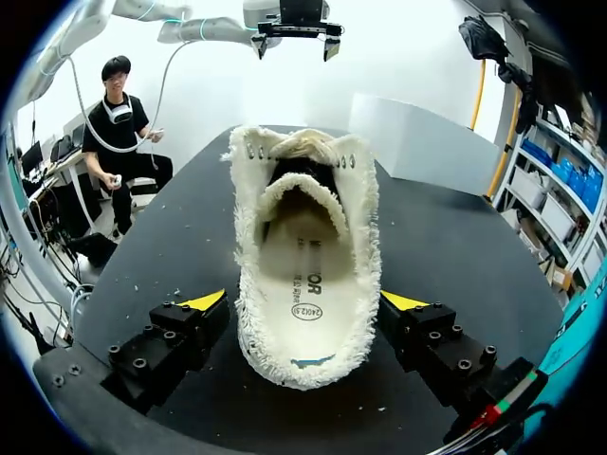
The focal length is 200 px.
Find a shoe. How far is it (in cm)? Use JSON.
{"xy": [306, 187], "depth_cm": 11.7}
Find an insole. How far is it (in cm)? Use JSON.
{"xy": [308, 282], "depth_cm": 11.3}
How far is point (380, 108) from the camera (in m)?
0.362
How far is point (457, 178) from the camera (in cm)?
32.9
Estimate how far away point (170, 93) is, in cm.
108.6
